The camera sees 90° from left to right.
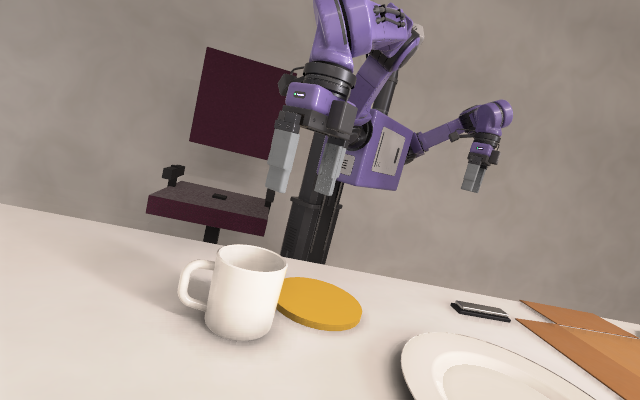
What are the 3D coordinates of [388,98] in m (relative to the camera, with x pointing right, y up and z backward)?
(0.237, 0.352, -1.104)

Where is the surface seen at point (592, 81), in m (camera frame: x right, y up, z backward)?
(2.578, 1.121, -3.014)

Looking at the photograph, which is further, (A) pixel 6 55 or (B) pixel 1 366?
(A) pixel 6 55

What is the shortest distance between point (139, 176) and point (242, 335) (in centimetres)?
263.7

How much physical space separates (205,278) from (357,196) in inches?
96.08

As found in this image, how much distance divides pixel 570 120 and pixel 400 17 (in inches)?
134.31

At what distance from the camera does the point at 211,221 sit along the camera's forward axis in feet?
5.589

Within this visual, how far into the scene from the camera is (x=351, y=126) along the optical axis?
406 mm

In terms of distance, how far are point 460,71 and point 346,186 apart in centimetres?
142.8

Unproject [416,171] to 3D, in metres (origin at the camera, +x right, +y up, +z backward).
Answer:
(0.887, 0.262, -2.927)

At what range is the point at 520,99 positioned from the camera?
294.4cm

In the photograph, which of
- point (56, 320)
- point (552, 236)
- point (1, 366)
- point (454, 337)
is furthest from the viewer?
point (552, 236)

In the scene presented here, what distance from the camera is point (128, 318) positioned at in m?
0.370

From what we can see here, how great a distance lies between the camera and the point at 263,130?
7.189ft

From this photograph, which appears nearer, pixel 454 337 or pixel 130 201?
pixel 454 337

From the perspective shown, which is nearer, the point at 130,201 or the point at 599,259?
the point at 130,201

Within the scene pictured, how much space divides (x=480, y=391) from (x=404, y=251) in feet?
9.008

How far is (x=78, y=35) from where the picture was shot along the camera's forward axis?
7.734ft

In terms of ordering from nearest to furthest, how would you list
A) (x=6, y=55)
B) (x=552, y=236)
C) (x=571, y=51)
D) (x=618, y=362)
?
(x=618, y=362)
(x=6, y=55)
(x=571, y=51)
(x=552, y=236)

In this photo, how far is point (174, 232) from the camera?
2.716 metres

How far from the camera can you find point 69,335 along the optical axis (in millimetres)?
322

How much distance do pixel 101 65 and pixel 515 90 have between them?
3.486 meters

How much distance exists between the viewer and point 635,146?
3210 mm
